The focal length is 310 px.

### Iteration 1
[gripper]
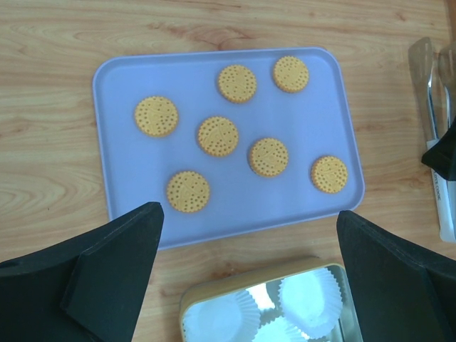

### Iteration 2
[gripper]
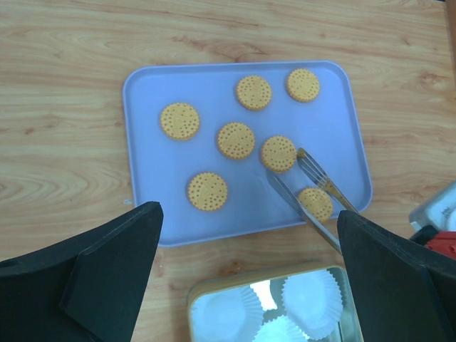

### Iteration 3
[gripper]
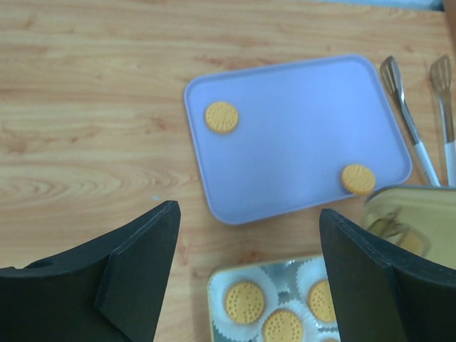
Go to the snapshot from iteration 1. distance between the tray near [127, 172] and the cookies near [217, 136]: 11cm
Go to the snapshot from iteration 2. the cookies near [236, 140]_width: 5cm
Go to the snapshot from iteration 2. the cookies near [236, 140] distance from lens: 39cm
